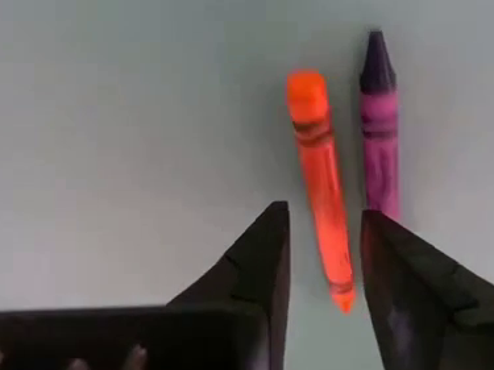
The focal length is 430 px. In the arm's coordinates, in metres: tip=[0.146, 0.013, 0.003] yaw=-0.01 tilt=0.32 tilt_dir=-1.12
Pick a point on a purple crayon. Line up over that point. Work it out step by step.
Purple crayon: pixel (378, 132)
Where the gripper would land: (329, 204)
Gap right in the image ≈ 0.013 m
Gap up in the image ≈ 0.020 m
Image right, in the arm's axes = (cos(yaw), sin(yaw)) = (cos(-0.01), sin(-0.01)) = (1.000, -0.010)
Image up, in the arm's axes = (-sin(yaw), cos(yaw)) = (0.010, 1.000)
Move = gap right * image right + gap up * image up = 0.013 * (1.000, -0.010) + 0.020 * (0.010, 1.000) = (0.013, 0.020) m
Target = tip + move = (0.146, 0.013) + (0.013, 0.020) = (0.159, 0.033) m
Length of the move = sqrt(0.013^2 + 0.020^2) = 0.024 m
Lined up to begin with (within 0.02 m)? 0.024 >= 0.02, so no
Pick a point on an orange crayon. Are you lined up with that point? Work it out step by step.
Orange crayon: pixel (318, 166)
Where the gripper would land: (329, 204)
Gap right in the image ≈ -0.003 m
Gap up in the image ≈ 0.013 m
Image right, in the arm's axes = (cos(yaw), sin(yaw)) = (cos(-0.01), sin(-0.01)) = (1.000, -0.010)
Image up, in the arm's axes = (-sin(yaw), cos(yaw)) = (0.010, 1.000)
Move = gap right * image right + gap up * image up = -0.003 * (1.000, -0.010) + 0.013 * (0.010, 1.000) = (-0.003, 0.013) m
Target = tip + move = (0.146, 0.013) + (-0.003, 0.013) = (0.143, 0.026) m
Length of the move = sqrt((-0.003)^2 + 0.013^2) = 0.013 m
Lined up (within 0.02 m)? 0.013 < 0.02, so yes
